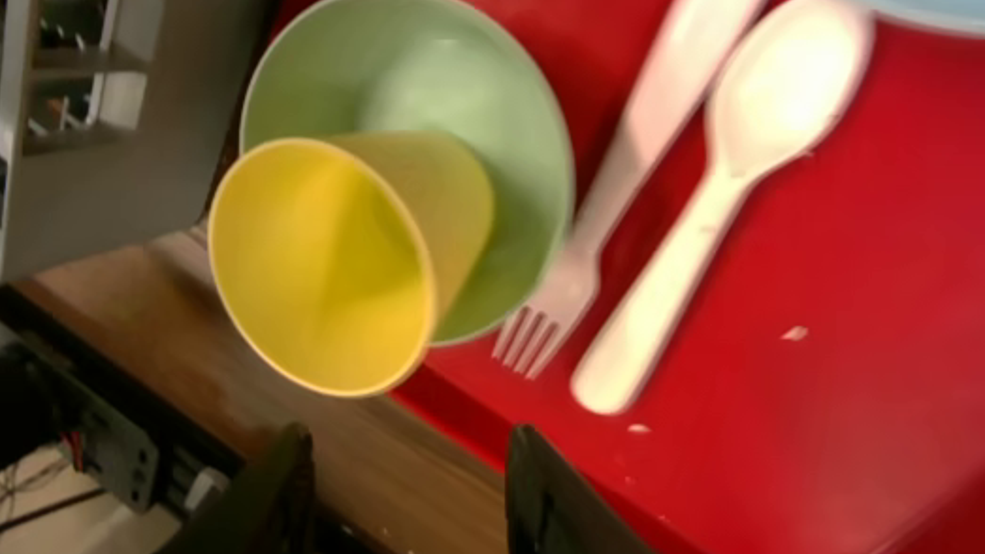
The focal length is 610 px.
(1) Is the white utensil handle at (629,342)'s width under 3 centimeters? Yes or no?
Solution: yes
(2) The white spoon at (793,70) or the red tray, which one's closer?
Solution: the white spoon
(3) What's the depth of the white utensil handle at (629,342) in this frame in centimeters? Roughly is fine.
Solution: around 22 centimeters
